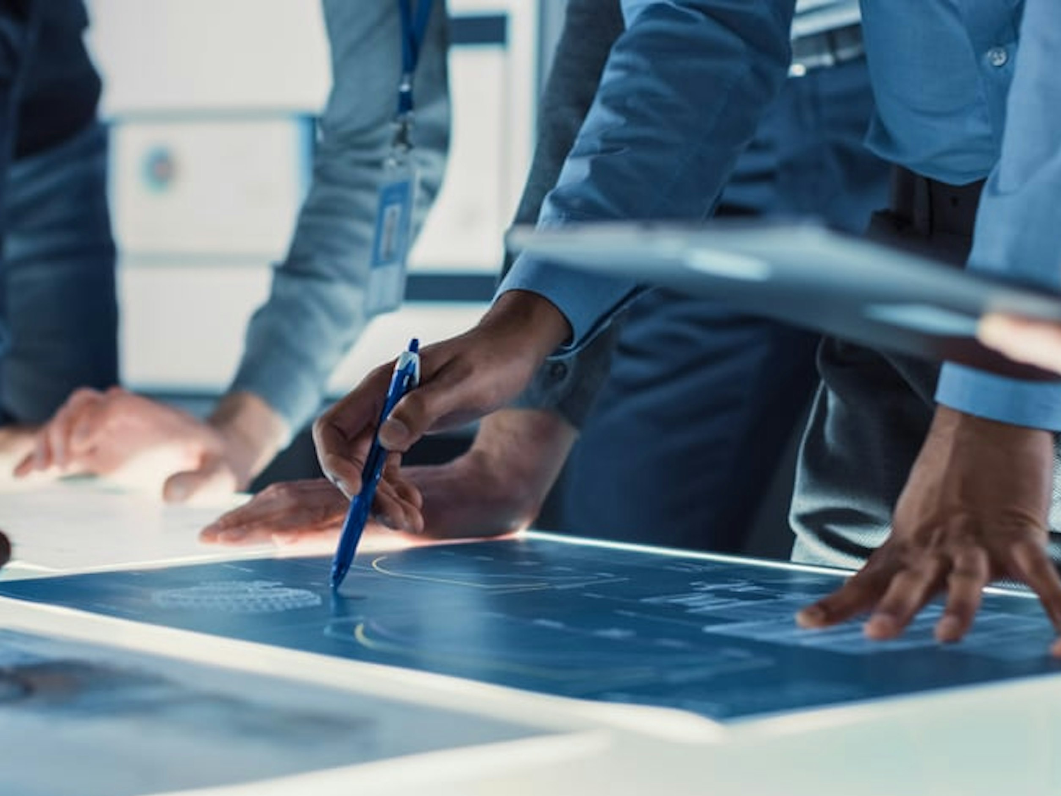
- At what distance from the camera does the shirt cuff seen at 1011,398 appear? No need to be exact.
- 132 cm from the camera.
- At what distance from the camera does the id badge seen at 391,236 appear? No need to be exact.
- 190 cm from the camera.
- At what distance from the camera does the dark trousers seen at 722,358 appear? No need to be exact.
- 200 cm from the camera.
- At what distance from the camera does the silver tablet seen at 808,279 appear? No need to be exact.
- 100 cm from the camera.
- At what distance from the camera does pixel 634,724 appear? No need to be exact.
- 107 cm from the camera.
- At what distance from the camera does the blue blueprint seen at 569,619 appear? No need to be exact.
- 127 cm from the camera.
